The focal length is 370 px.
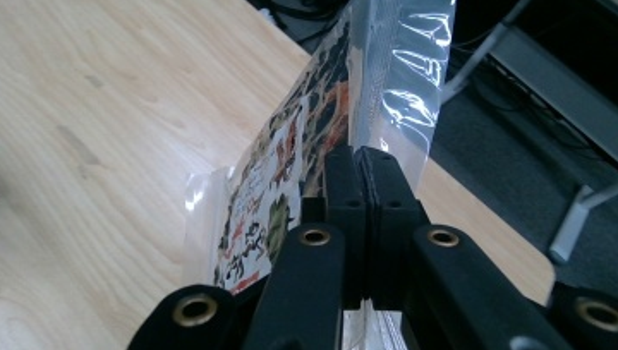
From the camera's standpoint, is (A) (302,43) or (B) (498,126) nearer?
(A) (302,43)

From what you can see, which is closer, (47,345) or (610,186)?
(47,345)

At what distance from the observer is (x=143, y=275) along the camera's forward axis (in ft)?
1.13

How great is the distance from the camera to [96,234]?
352mm

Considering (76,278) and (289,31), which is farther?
(289,31)

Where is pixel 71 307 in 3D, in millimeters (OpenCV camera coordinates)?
(-196, 110, 317)

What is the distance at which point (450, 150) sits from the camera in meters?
1.46

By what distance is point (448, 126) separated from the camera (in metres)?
1.53

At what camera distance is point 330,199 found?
3.26 inches

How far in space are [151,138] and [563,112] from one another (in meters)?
1.52

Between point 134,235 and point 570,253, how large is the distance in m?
1.50

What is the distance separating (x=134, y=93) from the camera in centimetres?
44.2

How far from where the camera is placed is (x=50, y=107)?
405mm

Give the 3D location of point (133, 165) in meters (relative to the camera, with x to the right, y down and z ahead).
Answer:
(-0.183, -0.010, 0.396)

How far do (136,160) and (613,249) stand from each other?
172.0cm

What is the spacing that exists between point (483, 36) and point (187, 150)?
164.7 centimetres

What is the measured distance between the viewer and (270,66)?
529 millimetres

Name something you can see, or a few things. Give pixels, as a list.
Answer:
- snack pouch [339, 131]
